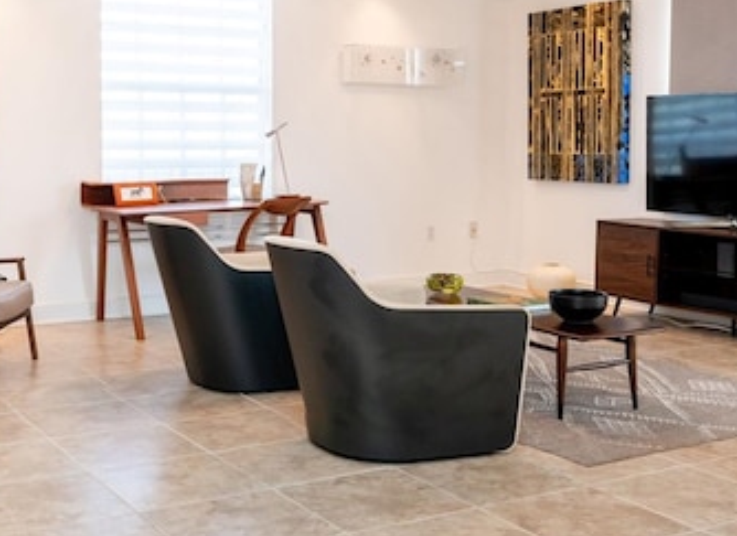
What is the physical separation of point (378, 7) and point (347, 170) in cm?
123

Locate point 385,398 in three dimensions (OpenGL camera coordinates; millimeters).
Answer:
(60, -461, -4151)

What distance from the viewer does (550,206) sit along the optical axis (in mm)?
8728

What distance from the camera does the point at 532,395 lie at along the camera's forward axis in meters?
5.31

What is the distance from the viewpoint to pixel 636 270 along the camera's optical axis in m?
7.20

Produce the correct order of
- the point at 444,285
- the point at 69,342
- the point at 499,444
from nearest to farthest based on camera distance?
the point at 499,444 → the point at 444,285 → the point at 69,342

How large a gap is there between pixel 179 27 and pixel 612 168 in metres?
3.12

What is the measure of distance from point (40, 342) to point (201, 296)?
1.88m

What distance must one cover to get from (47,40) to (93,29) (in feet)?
1.02

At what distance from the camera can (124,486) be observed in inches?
159

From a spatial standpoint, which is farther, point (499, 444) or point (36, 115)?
point (36, 115)

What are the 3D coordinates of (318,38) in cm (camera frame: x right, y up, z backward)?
(-36, 165, -831)

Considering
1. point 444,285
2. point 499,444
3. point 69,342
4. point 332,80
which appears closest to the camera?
point 499,444

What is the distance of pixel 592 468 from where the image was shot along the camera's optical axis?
4204mm

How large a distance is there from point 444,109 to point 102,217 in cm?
299

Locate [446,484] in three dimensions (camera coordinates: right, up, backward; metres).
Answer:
(0.27, -0.74, -4.02)

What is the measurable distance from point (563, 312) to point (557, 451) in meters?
0.75

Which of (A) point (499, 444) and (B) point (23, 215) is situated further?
(B) point (23, 215)

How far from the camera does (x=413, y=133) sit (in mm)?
8826

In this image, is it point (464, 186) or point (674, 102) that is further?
point (464, 186)

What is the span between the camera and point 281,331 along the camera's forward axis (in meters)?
5.34

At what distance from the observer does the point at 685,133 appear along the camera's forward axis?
23.0ft

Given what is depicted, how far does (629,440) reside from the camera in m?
4.57
